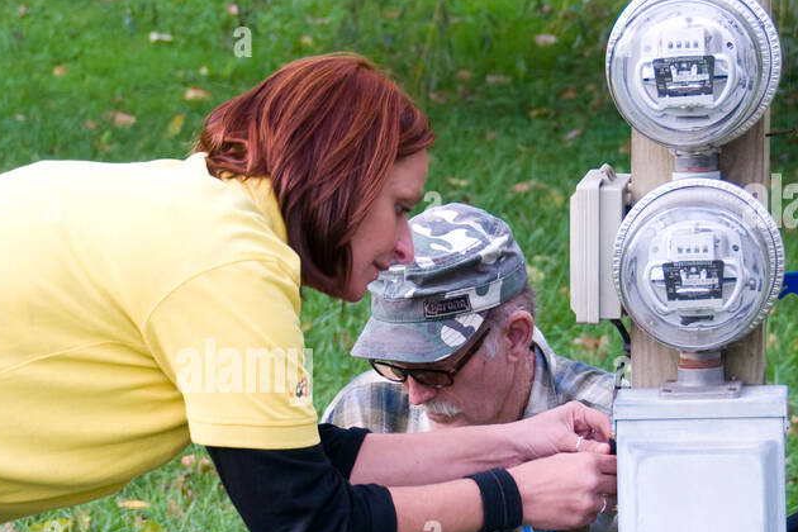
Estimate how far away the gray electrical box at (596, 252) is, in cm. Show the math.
Edges: (605, 164), (595, 324)
Actual size ≈ 17.5 cm
Size in pixels = √((605 - 595)² + (324 - 164)²) = 160 px
Focal length ≈ 1750 px
Depth = focal length × actual size / size in pixels = 1750 × 17.5 / 160 = 191.4 cm
